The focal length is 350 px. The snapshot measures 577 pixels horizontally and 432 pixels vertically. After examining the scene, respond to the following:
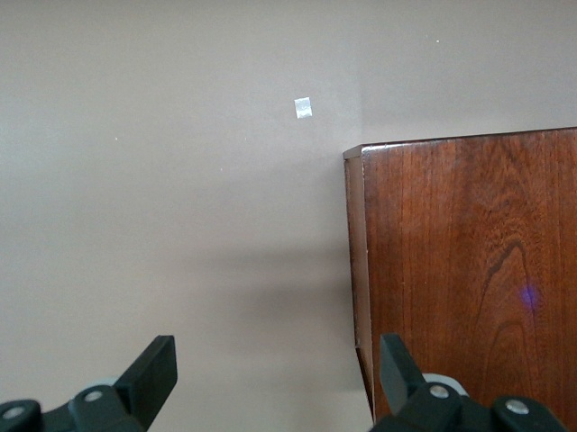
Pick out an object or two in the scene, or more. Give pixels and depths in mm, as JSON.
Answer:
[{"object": "box", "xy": [469, 270], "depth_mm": 370}]

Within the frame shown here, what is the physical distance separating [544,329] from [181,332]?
0.535 m

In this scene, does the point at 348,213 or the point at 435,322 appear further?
the point at 348,213

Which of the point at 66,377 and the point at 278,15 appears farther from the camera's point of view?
the point at 66,377

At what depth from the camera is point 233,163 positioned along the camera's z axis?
57.2 centimetres

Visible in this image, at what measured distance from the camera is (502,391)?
1.278 ft

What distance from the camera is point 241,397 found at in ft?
2.070

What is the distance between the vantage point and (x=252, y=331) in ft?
2.008

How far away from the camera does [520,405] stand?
0.315ft

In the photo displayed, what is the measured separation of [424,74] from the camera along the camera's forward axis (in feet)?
1.774

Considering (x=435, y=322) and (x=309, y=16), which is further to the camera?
(x=309, y=16)

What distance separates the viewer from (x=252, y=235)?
1.930 ft

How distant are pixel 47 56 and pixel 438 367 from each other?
0.726m

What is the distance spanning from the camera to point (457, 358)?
38.5cm

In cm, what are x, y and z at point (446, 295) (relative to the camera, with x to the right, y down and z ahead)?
(16.7, 8.2, 37.5)

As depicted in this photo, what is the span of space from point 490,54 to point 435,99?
10.5 centimetres

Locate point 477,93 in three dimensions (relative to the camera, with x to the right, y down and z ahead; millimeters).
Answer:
(291, -198, 541)

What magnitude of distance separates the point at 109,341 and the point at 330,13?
2.200ft
